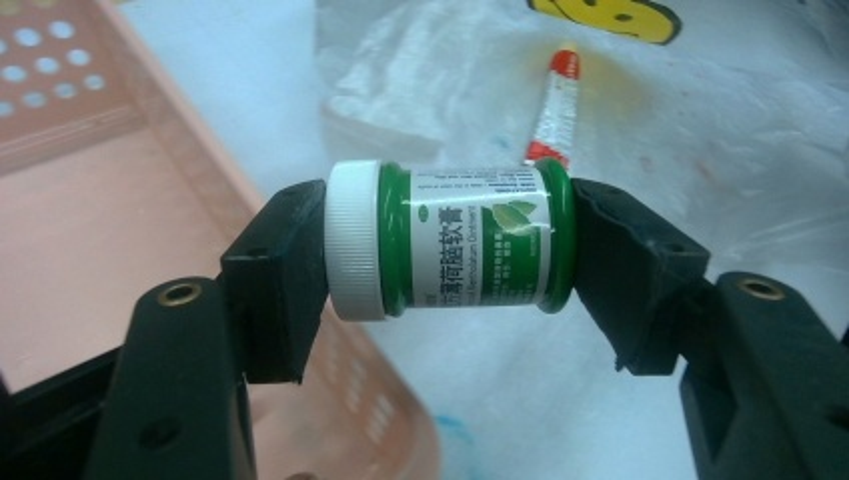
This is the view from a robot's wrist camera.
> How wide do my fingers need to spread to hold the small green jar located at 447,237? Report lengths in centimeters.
2.9 centimeters
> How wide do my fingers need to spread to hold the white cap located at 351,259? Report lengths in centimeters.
1.1 centimeters
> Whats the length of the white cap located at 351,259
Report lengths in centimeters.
3.3 centimeters
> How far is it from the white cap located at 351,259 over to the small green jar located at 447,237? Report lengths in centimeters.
2.0 centimeters
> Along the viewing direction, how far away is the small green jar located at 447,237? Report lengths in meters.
0.087 meters
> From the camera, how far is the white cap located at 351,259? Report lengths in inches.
3.4 inches
